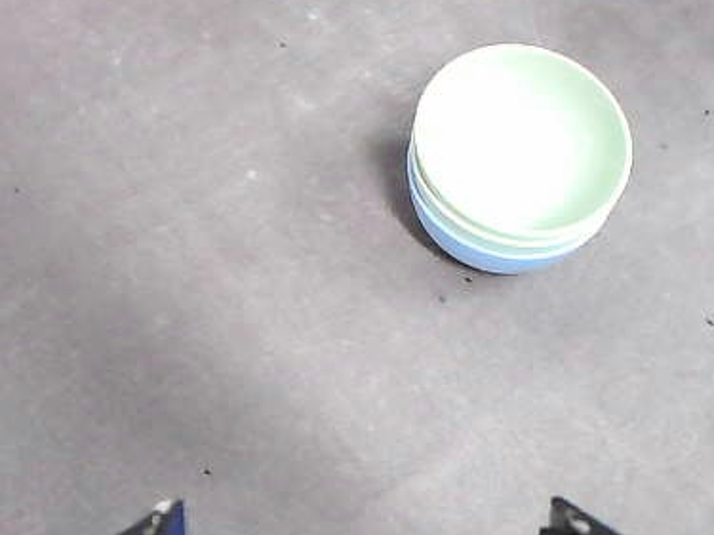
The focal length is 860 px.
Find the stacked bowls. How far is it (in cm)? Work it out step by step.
Position in the image: (520, 157)
Edges: (518, 44), (518, 273)
Apparent span = 273 - 44 = 229 px
Actual span ≈ 16.8 cm
Depth = focal length * actual span / apparent span = 860 * 16.8 / 229 = 63.1 cm
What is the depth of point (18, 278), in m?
0.566
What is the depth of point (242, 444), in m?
0.528
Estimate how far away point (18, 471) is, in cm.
51.0
